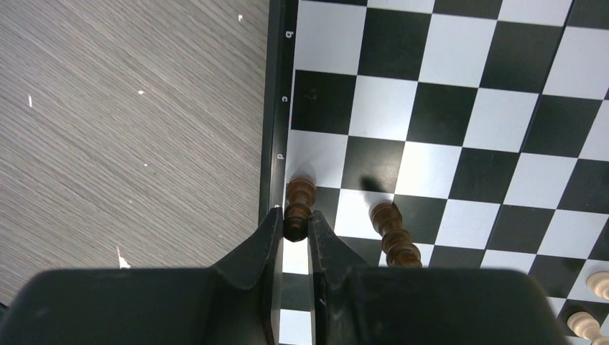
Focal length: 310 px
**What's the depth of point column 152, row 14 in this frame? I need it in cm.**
roughly 16.7 cm

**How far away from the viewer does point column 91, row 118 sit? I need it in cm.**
roughly 18.8 cm

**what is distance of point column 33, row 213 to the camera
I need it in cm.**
roughly 21.4 cm

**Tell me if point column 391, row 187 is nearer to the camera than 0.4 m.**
yes

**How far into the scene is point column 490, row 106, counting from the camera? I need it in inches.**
roughly 6.4 in

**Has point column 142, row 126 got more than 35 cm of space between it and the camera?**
no

